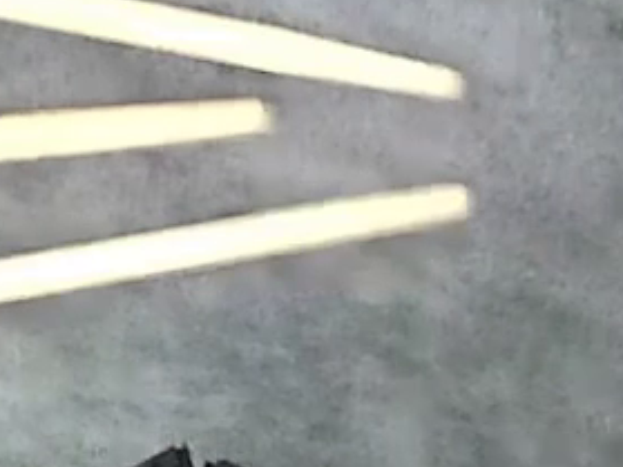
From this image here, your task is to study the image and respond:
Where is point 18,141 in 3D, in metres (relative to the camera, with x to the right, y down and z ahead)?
(-0.037, -0.012, 0.129)

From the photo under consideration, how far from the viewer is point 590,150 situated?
0.475 ft

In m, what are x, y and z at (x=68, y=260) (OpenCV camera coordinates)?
(-0.032, 0.004, 0.132)

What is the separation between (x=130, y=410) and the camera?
13.5 cm

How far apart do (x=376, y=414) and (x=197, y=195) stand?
39mm

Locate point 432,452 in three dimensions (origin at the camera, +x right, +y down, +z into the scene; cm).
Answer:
(1.7, 3.1, 14.1)

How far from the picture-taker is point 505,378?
14.3cm

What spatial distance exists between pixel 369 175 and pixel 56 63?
4.4cm

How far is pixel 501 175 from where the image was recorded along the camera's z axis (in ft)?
0.47

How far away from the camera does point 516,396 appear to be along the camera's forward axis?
5.63 inches

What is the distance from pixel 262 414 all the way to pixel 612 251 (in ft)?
0.18

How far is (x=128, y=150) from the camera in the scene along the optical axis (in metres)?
0.14

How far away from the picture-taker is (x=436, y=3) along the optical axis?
14.1cm

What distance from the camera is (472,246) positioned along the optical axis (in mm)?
142

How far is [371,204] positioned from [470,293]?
0.76 inches

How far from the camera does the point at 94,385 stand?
0.441ft

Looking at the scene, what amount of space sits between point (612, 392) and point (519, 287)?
21mm

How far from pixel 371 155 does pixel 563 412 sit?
0.05 m
